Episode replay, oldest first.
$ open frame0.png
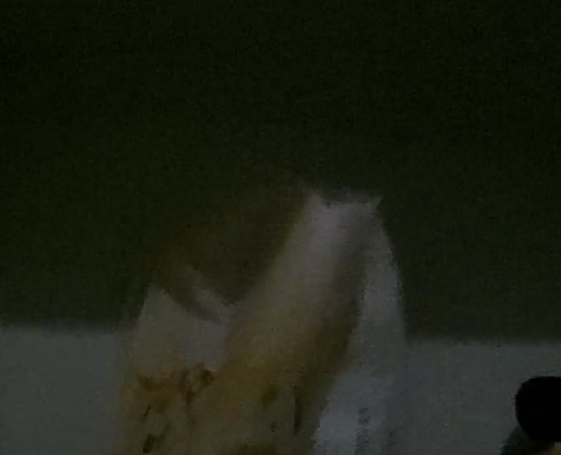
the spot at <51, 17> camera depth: 231 millimetres
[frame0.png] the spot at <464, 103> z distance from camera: 293 millimetres
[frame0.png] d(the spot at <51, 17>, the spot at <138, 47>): 41 millimetres
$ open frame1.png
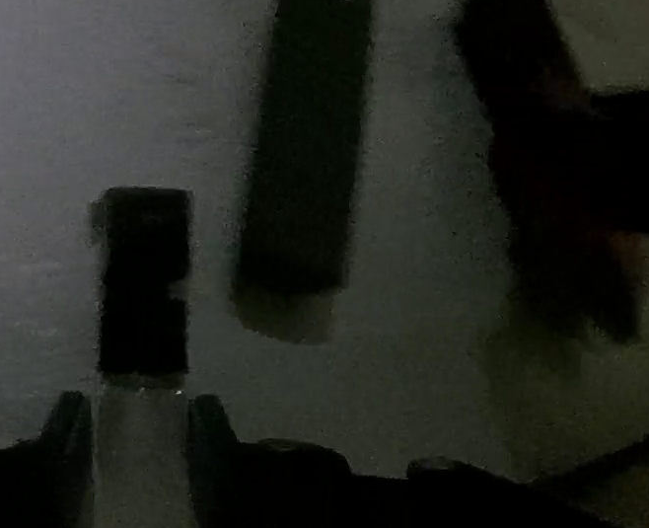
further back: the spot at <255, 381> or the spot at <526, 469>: the spot at <526, 469>
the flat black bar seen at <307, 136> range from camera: 194 millimetres
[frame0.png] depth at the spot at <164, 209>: 261 millimetres
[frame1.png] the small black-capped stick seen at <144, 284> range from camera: 175 millimetres
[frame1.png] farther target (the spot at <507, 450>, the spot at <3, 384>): the spot at <507, 450>
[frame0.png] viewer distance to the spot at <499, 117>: 300 millimetres
